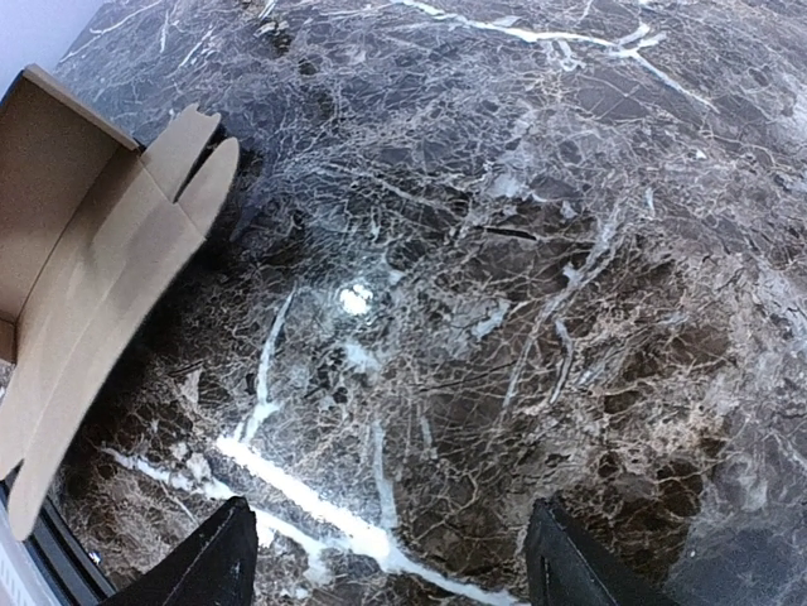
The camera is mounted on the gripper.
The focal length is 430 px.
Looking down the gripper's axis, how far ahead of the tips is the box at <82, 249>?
5.8 in
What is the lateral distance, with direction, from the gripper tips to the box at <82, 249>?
left: 7.5 in
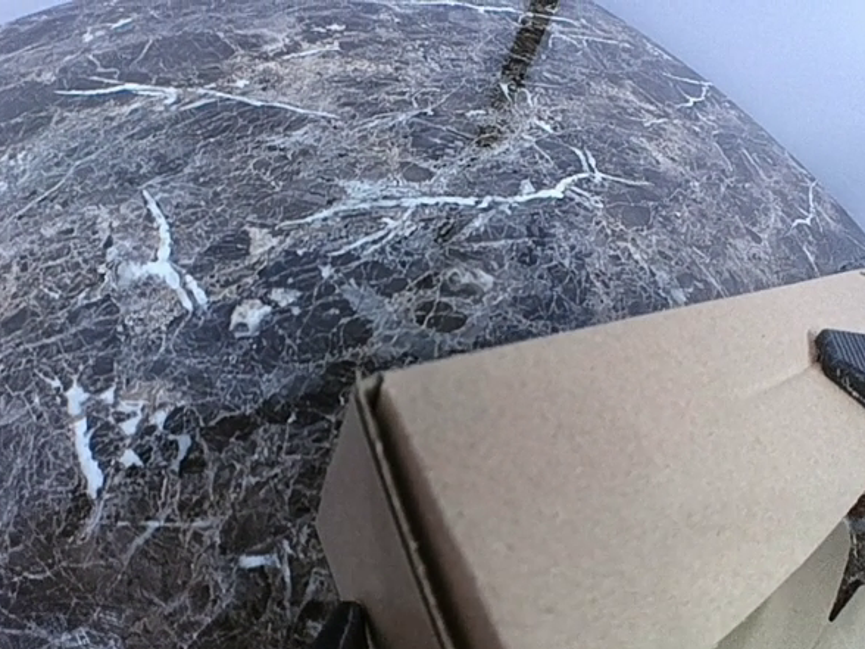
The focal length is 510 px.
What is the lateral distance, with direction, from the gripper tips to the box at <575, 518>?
right: 0.6 in
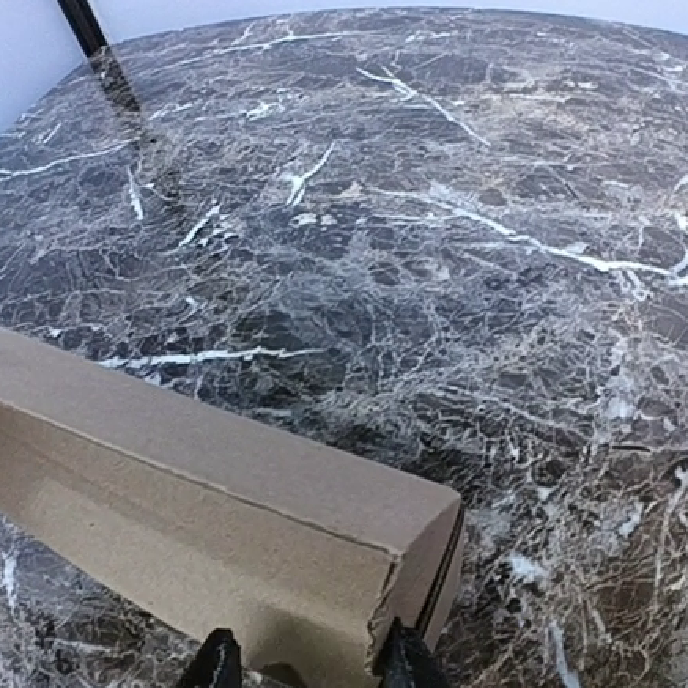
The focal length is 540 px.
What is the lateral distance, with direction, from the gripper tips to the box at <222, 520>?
left: 0.8 in
